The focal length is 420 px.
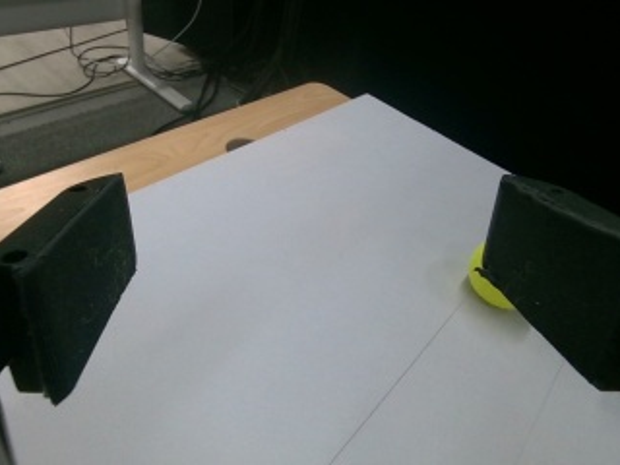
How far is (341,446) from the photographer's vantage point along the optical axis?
282 millimetres

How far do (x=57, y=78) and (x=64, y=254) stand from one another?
7.008 feet

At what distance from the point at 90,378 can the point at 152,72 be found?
200.4 centimetres

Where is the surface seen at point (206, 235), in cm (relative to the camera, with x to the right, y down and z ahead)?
(-9.8, 0.3, 39.1)

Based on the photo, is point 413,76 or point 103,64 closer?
point 413,76

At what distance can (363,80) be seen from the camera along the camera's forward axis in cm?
146.1

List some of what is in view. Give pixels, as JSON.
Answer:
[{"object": "ball", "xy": [485, 283]}]

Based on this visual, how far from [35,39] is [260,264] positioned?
2307mm

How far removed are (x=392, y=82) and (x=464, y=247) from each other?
3.414ft

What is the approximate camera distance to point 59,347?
0.068 meters

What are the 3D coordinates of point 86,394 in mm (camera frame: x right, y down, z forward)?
(-147, 107, 266)

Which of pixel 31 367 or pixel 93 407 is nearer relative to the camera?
pixel 31 367

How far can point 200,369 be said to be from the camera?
297mm

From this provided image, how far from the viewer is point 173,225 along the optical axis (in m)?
0.390

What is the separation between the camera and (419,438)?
0.978 ft

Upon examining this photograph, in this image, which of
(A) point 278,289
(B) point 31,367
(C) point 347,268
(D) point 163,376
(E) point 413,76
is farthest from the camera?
(E) point 413,76

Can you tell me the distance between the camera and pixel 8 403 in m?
0.250

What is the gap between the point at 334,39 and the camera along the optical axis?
1.483 meters
